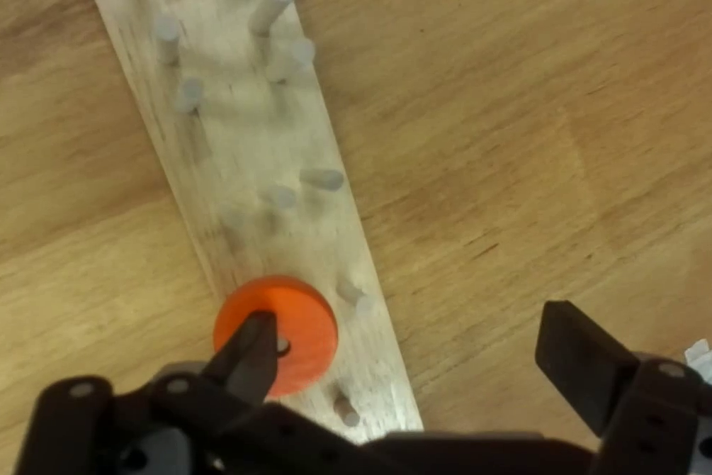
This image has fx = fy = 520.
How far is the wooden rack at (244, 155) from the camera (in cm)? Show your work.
Actual size ≈ 5.6 cm
Edge pixels: (191, 238), (349, 183)
Size in pixels = sqrt((349 - 191)^2 + (238 - 183)^2) = 167 px
Distance from the camera = focal length * actual size / size in pixels = 520 * 5.6 / 167 = 17.4 cm
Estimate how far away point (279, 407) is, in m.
0.095
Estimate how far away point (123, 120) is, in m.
0.159
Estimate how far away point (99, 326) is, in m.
0.170
